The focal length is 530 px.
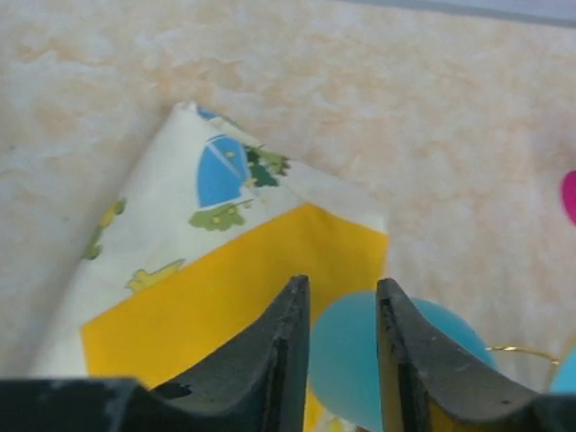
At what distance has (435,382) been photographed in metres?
0.075

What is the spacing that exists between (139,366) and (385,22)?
0.401 metres

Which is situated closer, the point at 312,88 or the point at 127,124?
the point at 127,124

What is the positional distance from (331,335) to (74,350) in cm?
15.9

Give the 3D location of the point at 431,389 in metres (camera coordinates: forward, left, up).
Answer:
(0.072, -0.020, -0.024)

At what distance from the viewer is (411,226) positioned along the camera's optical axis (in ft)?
1.638

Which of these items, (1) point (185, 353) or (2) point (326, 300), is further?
(2) point (326, 300)

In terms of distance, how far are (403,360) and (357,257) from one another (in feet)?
0.981

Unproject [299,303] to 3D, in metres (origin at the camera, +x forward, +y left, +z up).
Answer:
(0.126, -0.003, -0.021)

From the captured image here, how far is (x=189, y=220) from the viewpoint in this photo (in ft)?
1.193

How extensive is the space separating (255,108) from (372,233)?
152 mm

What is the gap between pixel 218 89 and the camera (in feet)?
1.455

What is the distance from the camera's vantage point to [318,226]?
14.97 inches

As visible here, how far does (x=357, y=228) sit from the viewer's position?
387 mm

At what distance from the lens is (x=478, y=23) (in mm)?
592

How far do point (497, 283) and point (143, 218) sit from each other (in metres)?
0.366

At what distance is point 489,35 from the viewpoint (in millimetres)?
596

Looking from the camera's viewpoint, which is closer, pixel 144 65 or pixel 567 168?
pixel 144 65

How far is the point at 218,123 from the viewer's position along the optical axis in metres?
0.416

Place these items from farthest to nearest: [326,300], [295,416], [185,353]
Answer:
[326,300]
[185,353]
[295,416]

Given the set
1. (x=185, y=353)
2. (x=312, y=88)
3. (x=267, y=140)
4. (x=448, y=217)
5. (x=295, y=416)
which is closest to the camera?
(x=295, y=416)

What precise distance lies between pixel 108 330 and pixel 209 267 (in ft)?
0.240

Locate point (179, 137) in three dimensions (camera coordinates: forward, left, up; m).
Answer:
(0.374, 0.074, 0.054)
